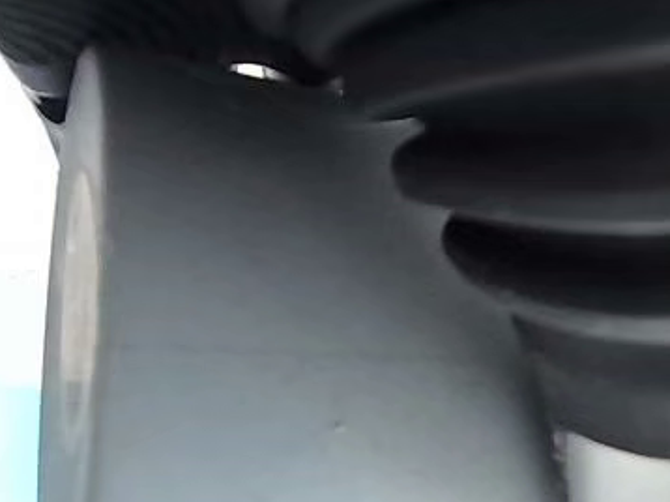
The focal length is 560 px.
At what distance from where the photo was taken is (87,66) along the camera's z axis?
79 millimetres

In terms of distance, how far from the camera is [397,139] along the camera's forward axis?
8.5 centimetres

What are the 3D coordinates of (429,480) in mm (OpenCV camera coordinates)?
(13, 31, 75)

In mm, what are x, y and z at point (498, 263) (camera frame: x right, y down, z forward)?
(19, 1, 65)

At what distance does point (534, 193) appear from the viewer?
56mm

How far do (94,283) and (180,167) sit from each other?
0.018 metres

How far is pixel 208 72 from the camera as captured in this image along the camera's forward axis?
0.081 meters

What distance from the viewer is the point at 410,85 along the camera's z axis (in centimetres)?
6.1

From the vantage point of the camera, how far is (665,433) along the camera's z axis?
6.5 centimetres

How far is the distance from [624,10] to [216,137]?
0.049 m

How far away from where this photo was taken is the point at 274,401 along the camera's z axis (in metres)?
0.070

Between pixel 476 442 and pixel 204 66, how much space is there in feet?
0.215

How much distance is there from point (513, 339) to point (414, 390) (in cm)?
1.8

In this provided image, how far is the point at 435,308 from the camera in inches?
3.13

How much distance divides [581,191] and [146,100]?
2.14 inches

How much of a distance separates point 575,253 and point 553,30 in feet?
0.072

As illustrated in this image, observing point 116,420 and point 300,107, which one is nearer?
point 116,420

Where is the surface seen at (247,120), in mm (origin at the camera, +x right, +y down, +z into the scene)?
(-12, -18, 79)

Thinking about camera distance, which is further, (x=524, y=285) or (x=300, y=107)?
(x=300, y=107)

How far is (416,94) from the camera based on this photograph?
2.40 inches
